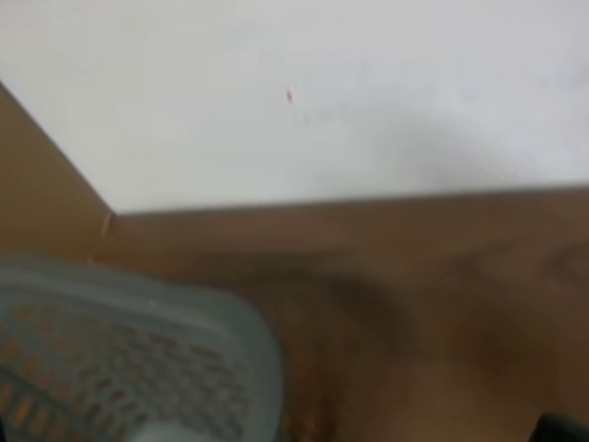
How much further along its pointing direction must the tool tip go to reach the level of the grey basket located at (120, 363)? 29.8 cm or so.
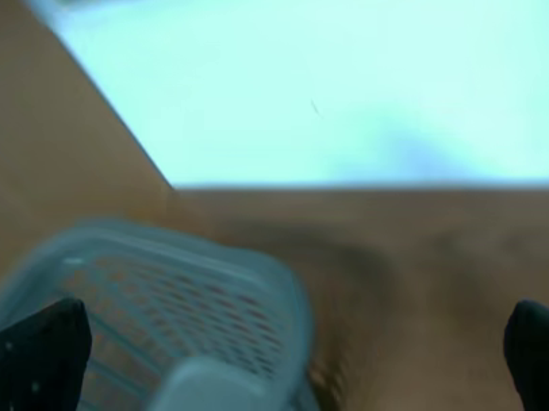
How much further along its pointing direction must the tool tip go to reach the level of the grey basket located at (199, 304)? 25.6 cm or so.
